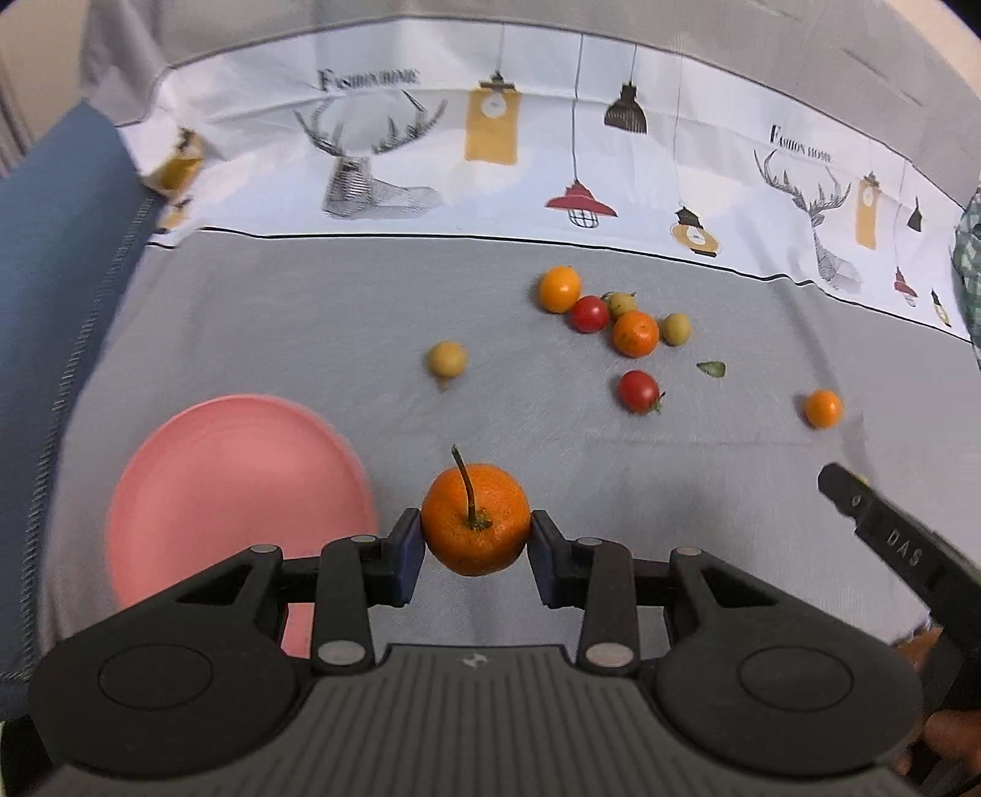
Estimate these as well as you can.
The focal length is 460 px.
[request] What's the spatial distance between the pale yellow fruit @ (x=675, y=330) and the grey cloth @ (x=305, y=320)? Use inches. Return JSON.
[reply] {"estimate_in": 12.7}
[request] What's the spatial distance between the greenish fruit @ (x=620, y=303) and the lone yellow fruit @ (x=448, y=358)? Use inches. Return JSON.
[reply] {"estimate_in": 6.3}
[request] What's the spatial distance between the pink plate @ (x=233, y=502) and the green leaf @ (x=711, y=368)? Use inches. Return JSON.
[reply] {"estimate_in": 16.0}
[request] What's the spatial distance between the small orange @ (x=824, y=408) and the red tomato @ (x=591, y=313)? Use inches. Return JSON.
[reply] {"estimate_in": 9.8}
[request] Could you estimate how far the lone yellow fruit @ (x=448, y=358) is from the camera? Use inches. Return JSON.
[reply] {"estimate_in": 13.4}
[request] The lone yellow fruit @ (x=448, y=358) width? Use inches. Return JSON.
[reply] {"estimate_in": 1.3}
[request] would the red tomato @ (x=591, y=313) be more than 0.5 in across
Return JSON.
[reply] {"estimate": true}
